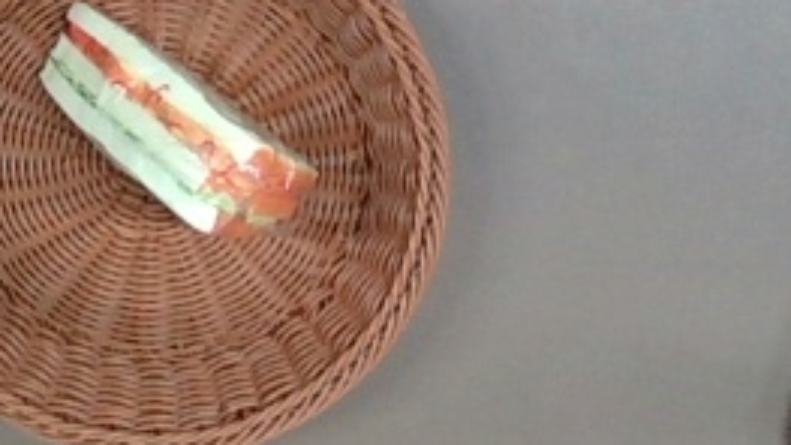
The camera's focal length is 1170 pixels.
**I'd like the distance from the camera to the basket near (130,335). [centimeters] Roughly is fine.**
The basket near (130,335) sits about 63 centimeters away.

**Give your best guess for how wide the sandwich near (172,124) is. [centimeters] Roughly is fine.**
Approximately 5 centimeters.

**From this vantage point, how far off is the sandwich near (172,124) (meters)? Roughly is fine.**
Its depth is about 0.52 meters.

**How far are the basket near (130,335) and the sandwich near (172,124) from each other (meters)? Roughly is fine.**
Straight line: 0.16 meters.

